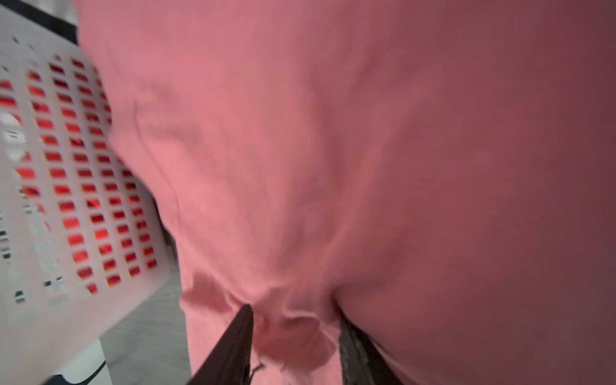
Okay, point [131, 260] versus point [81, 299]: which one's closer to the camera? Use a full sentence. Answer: Of point [131, 260] and point [81, 299], the camera is closer to point [81, 299].
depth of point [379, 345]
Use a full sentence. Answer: By my estimate, point [379, 345] is 8.9 cm from the camera.
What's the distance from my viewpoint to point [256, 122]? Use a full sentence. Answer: The distance from the camera to point [256, 122] is 8.8 cm.
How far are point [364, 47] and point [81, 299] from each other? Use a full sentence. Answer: From point [364, 47] to point [81, 299] it is 19.5 cm.
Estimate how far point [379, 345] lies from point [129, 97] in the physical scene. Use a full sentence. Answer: The distance from point [129, 97] to point [379, 345] is 19.5 cm.
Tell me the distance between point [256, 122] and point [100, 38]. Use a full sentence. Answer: A string stretched from point [256, 122] to point [100, 38] would measure 14.4 cm.
